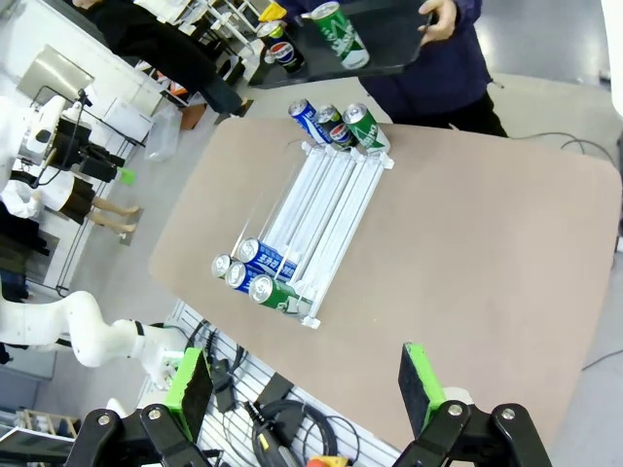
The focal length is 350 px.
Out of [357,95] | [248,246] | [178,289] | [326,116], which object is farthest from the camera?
[357,95]

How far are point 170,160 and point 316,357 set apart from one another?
3.013m

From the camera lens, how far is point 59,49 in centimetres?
283.6

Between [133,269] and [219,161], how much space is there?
2282 mm

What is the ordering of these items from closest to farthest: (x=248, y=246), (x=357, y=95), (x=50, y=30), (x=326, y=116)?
(x=248, y=246)
(x=326, y=116)
(x=357, y=95)
(x=50, y=30)

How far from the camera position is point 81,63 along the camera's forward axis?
10.113 ft

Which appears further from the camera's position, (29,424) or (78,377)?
(78,377)

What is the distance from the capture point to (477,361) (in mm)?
501

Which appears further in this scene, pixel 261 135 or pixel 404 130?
pixel 261 135

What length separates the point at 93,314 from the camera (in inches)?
32.06

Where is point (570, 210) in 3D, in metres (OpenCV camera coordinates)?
(0.439, -0.053, 0.491)

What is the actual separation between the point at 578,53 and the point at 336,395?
6.881 ft

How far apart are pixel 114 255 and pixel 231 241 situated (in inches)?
115.33

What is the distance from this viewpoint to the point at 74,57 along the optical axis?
3.004 m

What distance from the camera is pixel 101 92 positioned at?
338.9 cm

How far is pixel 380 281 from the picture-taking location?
0.646 meters

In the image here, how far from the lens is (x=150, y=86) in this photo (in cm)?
379.3

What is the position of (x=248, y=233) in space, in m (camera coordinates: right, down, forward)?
(-0.160, -0.020, 0.885)

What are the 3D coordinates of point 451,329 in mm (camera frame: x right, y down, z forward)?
(228, 144, 544)

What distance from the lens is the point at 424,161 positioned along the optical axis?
680 mm

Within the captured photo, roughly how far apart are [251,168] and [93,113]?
3.635 meters

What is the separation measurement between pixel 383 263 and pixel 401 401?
254mm

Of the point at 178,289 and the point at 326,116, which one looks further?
the point at 178,289
